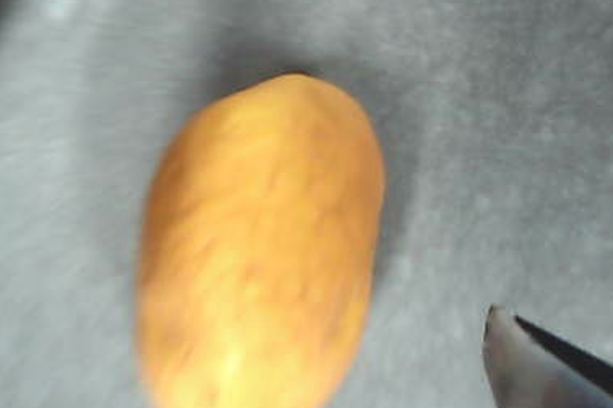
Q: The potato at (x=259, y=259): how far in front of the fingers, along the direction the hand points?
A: 2.4 centimetres
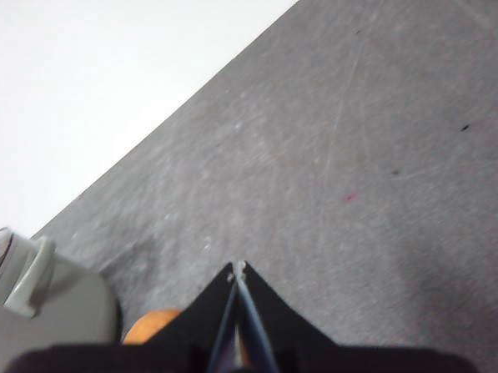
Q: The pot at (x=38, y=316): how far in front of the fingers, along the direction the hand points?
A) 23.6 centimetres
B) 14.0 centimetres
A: B) 14.0 centimetres
